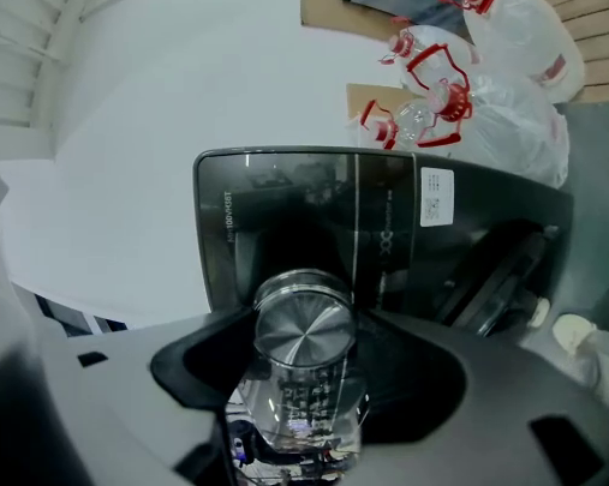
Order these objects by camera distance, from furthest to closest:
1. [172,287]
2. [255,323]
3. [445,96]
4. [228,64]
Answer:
[172,287]
[228,64]
[445,96]
[255,323]

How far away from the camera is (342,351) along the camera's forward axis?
0.100 metres

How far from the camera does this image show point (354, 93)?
665 mm

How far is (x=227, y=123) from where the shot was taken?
0.666 metres

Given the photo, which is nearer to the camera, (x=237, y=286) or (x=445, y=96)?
(x=237, y=286)

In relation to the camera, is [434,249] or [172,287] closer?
[434,249]

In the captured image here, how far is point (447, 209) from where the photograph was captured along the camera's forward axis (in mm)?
102

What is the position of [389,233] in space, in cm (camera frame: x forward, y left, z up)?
(10.3, -5.1, 0.5)

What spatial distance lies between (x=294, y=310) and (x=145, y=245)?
1114 millimetres

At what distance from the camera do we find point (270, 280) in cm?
11.7

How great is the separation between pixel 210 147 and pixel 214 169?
2.659ft

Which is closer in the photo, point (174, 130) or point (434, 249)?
point (434, 249)

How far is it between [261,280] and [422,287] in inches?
4.44

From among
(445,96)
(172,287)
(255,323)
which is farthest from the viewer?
(172,287)

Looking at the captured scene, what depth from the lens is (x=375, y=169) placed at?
9.2 cm

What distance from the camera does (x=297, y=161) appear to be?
0.294ft

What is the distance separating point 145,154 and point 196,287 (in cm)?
75.2

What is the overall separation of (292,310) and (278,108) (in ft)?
2.853

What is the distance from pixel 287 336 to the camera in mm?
96

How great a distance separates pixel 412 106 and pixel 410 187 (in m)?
0.602

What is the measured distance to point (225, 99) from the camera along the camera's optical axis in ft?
2.045

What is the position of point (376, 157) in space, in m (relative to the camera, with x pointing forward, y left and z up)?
(0.091, -0.041, 0.047)

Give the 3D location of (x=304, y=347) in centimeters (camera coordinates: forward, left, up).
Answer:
(9.8, 0.0, -6.1)
